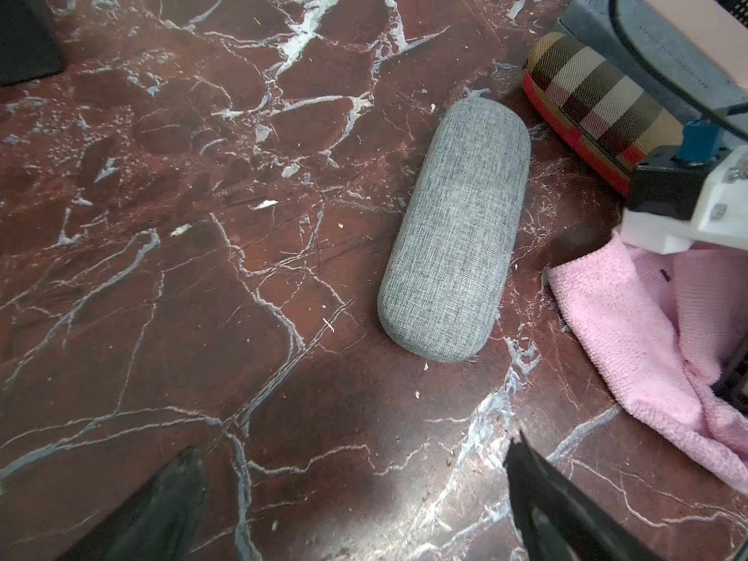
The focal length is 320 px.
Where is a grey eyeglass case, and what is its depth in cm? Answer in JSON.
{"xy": [451, 258], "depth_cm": 16.3}
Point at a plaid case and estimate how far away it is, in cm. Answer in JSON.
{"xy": [600, 111], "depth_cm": 21.0}
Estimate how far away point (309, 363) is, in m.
0.170
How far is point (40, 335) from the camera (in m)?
0.156
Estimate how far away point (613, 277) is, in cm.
19.8
